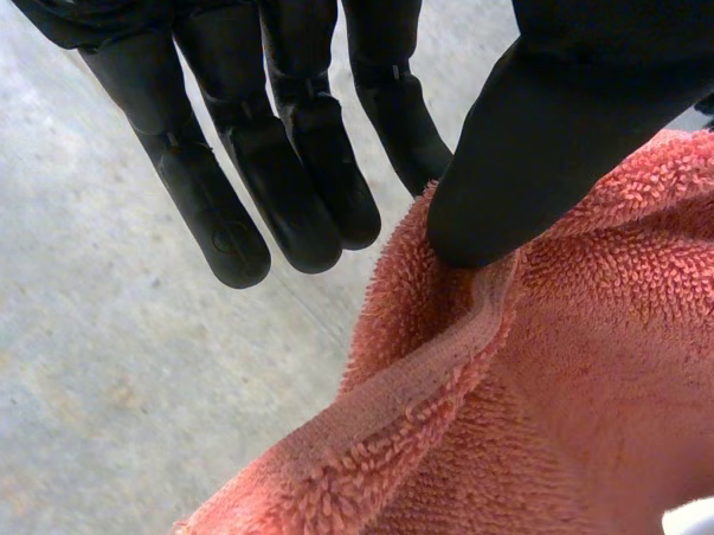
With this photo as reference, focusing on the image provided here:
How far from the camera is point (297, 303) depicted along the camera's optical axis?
2.141ft

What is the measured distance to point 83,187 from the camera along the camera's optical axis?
0.610m

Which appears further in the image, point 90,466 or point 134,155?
point 134,155

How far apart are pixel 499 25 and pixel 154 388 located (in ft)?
2.884

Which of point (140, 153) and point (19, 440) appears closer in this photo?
point (19, 440)

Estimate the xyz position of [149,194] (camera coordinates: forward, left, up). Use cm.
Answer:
(63.2, 28.1, 9.9)

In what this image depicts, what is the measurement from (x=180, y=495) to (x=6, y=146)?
492 millimetres

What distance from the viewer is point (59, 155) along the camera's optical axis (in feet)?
2.007

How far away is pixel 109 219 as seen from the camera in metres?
0.610

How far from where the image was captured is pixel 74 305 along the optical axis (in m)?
0.573

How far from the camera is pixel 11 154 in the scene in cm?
59.5

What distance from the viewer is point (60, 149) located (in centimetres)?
61.4

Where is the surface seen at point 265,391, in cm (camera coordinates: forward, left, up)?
(61.1, 12.0, -16.3)

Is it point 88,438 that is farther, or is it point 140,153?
point 140,153

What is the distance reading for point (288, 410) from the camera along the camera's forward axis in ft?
2.009

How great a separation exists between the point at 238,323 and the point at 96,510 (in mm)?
264

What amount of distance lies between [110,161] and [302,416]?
0.429m

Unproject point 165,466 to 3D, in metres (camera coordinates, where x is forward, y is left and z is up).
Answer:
(0.556, 0.231, -0.240)

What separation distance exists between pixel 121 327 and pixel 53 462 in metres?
0.165

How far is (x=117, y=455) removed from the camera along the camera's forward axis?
54.6cm

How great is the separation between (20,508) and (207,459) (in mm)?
197
